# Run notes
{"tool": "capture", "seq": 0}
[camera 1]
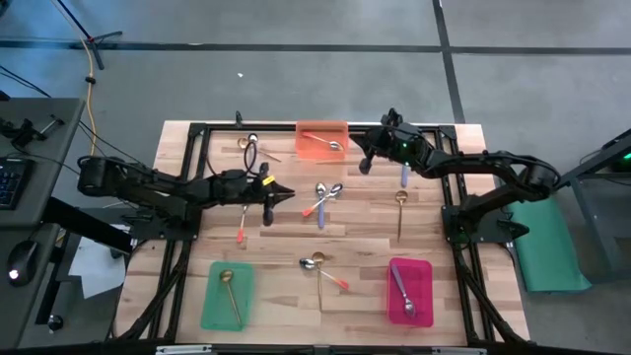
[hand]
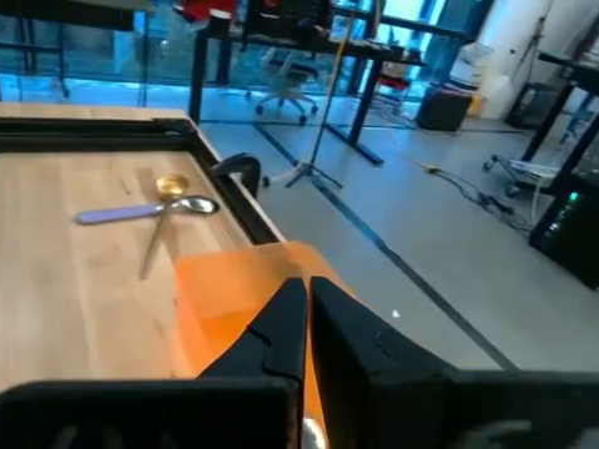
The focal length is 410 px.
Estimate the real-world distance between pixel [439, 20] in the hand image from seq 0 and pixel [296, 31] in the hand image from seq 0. 11.1 ft
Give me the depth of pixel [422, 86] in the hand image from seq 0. 15.5 ft
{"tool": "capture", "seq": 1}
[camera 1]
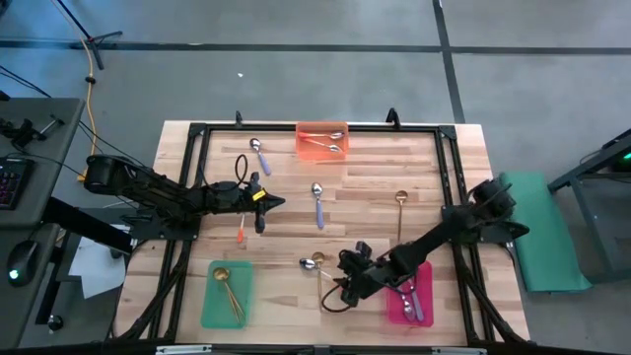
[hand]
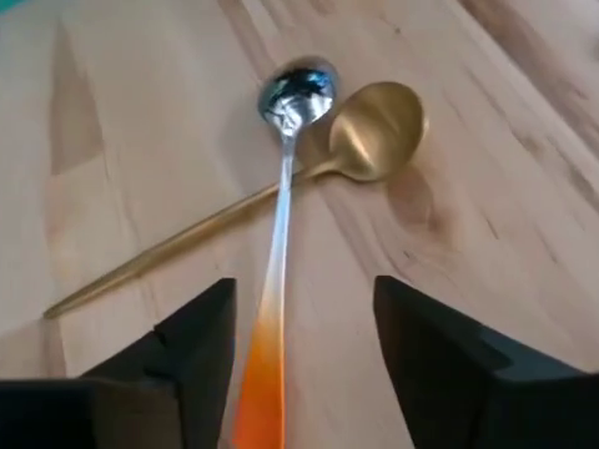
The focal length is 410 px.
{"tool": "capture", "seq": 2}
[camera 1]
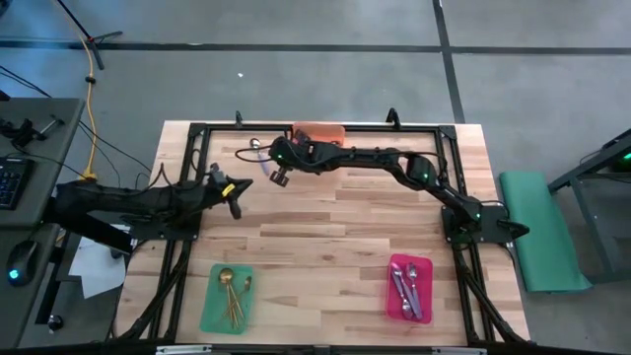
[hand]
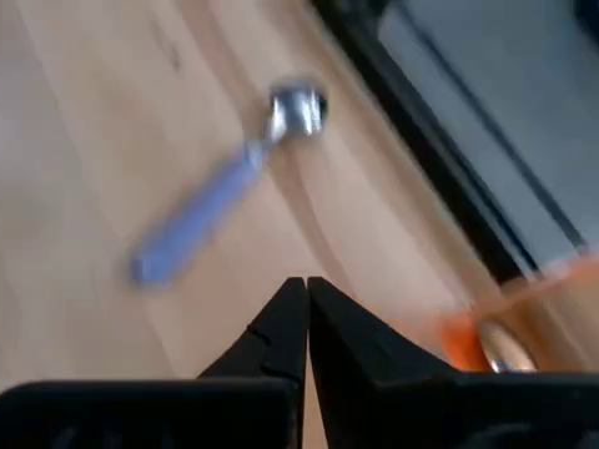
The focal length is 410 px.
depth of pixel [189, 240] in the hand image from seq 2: 0.6 ft
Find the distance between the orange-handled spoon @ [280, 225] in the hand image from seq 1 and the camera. 0.5 ft
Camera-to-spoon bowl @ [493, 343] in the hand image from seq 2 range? 0.7 ft
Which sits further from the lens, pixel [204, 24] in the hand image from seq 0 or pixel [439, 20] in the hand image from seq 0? pixel [439, 20] in the hand image from seq 0
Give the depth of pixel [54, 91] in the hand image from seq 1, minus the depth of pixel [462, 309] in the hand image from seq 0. -5.6 ft
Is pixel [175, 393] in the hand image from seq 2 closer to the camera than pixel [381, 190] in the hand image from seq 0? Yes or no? yes
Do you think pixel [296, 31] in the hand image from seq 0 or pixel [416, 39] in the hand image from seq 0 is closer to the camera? pixel [296, 31] in the hand image from seq 0
